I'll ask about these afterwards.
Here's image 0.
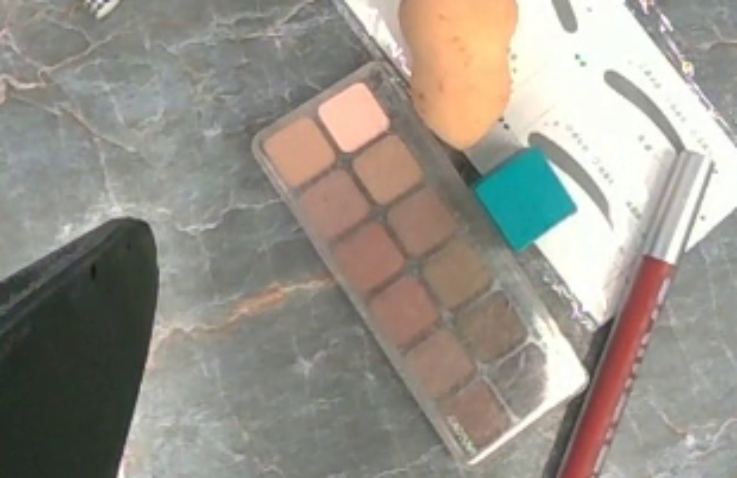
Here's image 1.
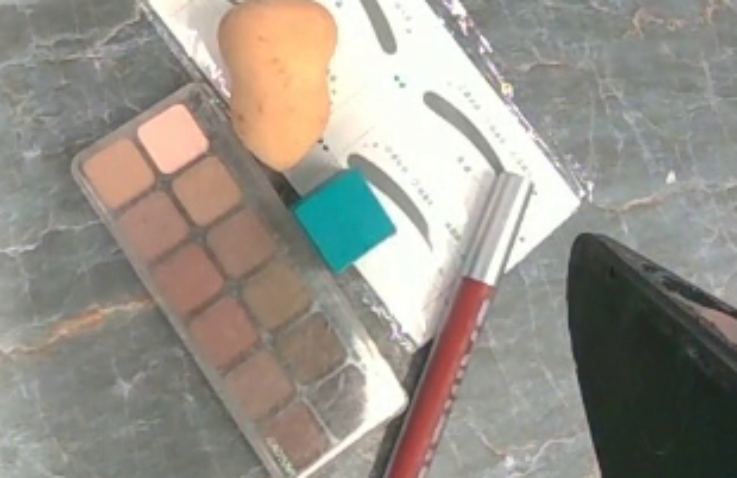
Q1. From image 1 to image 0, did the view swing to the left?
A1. yes

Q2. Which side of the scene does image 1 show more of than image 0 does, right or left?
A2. right

